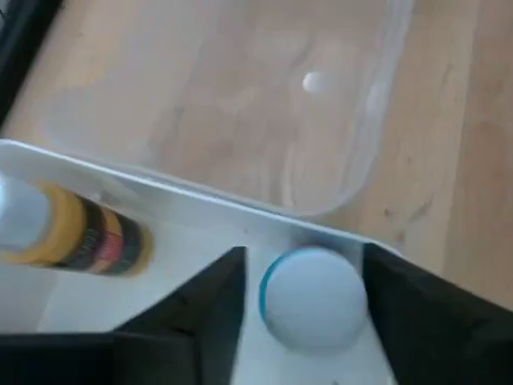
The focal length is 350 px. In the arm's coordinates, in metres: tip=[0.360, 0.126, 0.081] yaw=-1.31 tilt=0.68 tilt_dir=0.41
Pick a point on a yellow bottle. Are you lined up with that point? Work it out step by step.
Yellow bottle: pixel (43, 227)
Spot straight below the gripper: (302, 256)
Gap right in the picture ~ -0.095 m
Gap up in the picture ~ 0.013 m
Picture right, in the arm's axes = (cos(yaw), sin(yaw)) = (cos(-1.31), sin(-1.31)) = (0.258, -0.966)
Picture up, in the arm's axes = (-sin(yaw), cos(yaw)) = (0.966, 0.258)
Move = gap right * picture right + gap up * picture up = -0.095 * (0.258, -0.966) + 0.013 * (0.966, 0.258) = (-0.012, 0.095) m
Target = tip + move = (0.360, 0.126) + (-0.012, 0.095) = (0.348, 0.221) m
Length of the move = sqrt((-0.012)**2 + 0.095**2) = 0.096 m
Lined up (within 0.02 m)? 0.096 >= 0.02, so no
